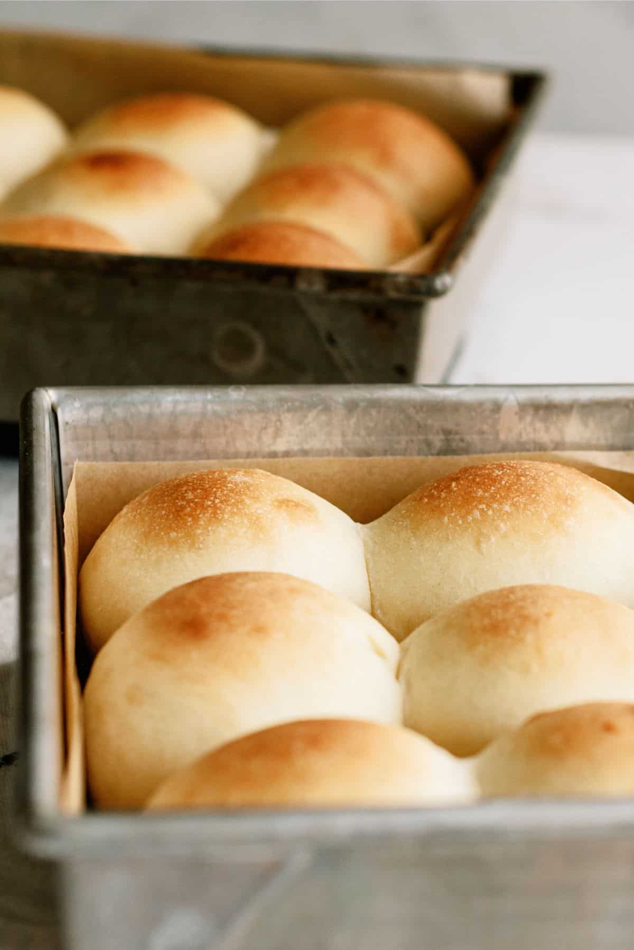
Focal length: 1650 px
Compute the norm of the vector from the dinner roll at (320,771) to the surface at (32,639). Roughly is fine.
7 centimeters
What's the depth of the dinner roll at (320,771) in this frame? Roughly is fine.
35 centimeters
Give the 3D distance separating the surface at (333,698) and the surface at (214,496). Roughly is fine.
9 centimeters
